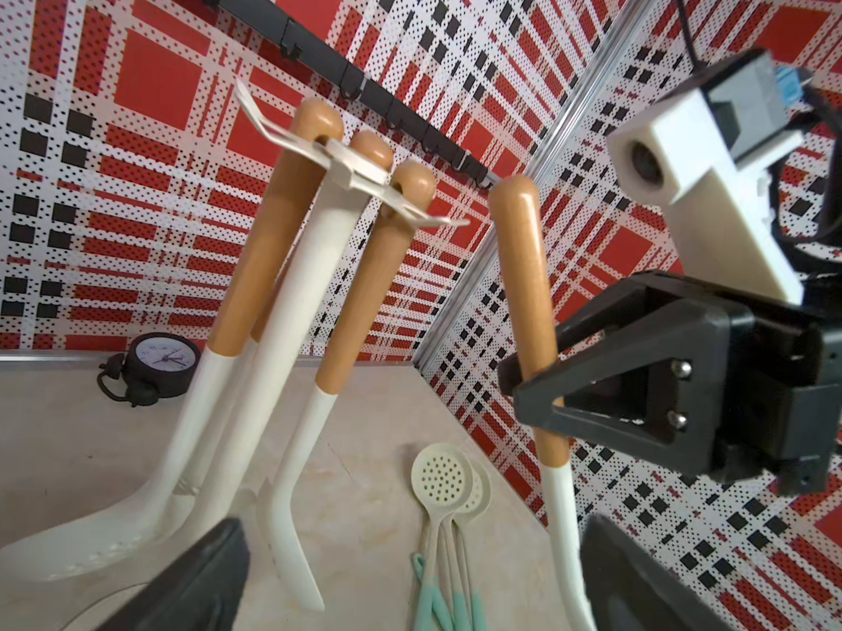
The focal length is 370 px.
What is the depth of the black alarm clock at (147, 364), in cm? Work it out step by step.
Real size ≈ 8.7 cm
Opposite edges: (138, 337), (159, 398)
Apparent size = √((159 - 138)² + (398 - 337)²) = 65 px
Distance = focal length · real size / apparent size = 370 · 8.7 / 65 = 49.5 cm
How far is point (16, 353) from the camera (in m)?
0.46
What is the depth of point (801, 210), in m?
0.56
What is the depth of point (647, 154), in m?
0.15
